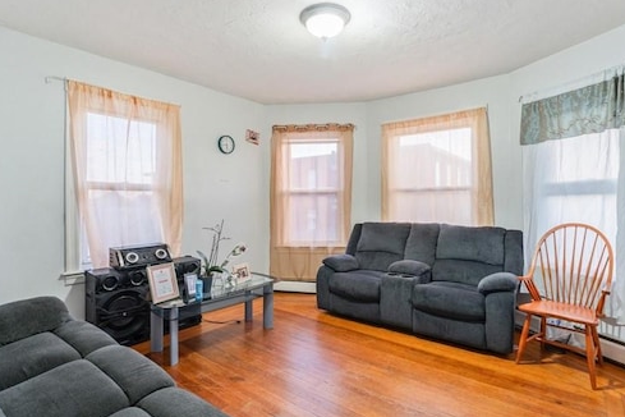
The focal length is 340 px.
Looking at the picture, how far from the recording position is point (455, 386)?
2269 mm

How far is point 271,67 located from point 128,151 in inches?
61.9

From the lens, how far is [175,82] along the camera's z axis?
11.9ft

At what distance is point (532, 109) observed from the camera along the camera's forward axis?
10.5ft

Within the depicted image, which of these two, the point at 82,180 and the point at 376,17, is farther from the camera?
the point at 82,180

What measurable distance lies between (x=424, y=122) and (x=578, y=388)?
9.29 ft

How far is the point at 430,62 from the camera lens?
315cm

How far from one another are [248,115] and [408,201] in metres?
2.29

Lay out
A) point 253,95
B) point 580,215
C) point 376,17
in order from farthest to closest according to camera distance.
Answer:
1. point 253,95
2. point 580,215
3. point 376,17

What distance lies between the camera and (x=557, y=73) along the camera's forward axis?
2983 mm

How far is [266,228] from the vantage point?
4.62 meters

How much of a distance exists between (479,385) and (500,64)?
9.18 ft

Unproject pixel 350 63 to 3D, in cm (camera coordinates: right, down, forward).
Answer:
(36, -136, 318)

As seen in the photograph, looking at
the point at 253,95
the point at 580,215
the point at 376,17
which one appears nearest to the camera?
the point at 376,17

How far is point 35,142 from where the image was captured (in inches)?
106

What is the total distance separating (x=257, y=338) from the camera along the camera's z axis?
307 centimetres

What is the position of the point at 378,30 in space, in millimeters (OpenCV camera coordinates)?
(497, -1338, 2545)

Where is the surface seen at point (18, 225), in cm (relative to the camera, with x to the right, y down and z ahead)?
(-225, 13, 263)

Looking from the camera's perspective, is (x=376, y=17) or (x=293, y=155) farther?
(x=293, y=155)

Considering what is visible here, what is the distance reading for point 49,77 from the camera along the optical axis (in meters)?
2.75

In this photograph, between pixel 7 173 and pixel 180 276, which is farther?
pixel 180 276

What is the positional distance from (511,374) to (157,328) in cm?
269

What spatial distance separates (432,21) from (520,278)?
207cm
